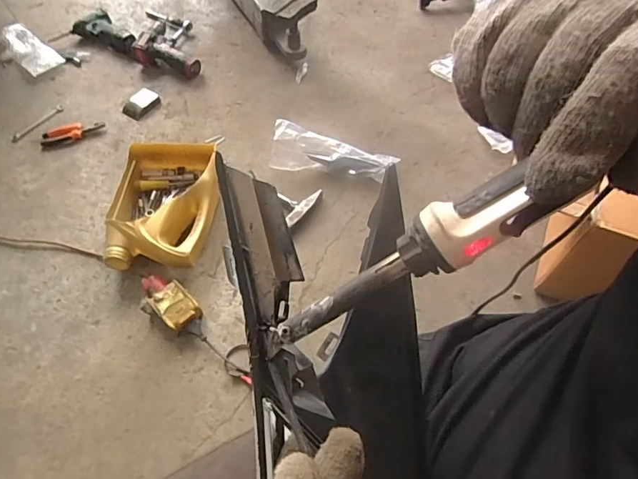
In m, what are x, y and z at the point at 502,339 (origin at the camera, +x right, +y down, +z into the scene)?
(0.156, 0.085, 0.386)

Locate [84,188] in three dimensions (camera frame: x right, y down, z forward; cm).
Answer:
(-55.0, -12.0, 103.7)

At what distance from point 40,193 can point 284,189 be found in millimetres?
569

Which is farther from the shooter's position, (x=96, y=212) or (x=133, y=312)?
(x=96, y=212)

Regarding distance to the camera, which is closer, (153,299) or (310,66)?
(153,299)

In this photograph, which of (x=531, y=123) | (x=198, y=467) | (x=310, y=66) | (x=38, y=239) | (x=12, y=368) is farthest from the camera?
(x=310, y=66)

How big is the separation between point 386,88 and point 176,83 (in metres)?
0.586

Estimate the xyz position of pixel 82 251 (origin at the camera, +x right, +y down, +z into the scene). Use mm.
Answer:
(-502, 25, 937)

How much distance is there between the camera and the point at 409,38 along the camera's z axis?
1364mm

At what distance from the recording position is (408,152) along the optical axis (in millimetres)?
1096

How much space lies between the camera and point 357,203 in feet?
3.329

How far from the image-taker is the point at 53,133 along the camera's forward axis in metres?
1.109

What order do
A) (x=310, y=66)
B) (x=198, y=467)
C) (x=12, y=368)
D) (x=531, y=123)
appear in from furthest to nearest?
1. (x=310, y=66)
2. (x=12, y=368)
3. (x=198, y=467)
4. (x=531, y=123)

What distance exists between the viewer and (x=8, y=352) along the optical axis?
815 millimetres

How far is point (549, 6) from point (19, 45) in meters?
1.586

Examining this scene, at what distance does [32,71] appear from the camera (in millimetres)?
1272

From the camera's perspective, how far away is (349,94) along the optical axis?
4.021 feet

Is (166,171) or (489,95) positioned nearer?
(489,95)

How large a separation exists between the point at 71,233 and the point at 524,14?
3.296ft

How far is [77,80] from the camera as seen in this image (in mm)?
1251

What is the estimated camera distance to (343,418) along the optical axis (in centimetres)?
34.1

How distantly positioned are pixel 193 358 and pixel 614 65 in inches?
30.98

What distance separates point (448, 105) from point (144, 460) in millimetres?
1069
